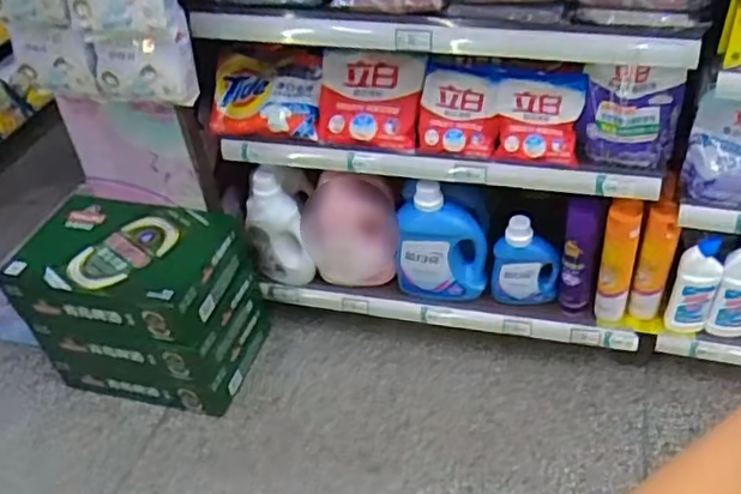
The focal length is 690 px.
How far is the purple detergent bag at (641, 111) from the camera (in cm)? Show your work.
Opposite edges: (582, 114), (680, 114)
Actual span ≈ 17.5 cm
Apparent span = 680 − 582 = 98 px
Distance = focal length × actual span / apparent span = 690 × 17.5 / 98 = 123.2 cm
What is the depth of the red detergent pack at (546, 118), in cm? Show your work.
Opposite edges: (541, 72), (541, 164)
Actual span ≈ 17.1 cm
Apparent span = 164 − 72 = 92 px
Distance = focal length × actual span / apparent span = 690 × 17.1 / 92 = 128.3 cm
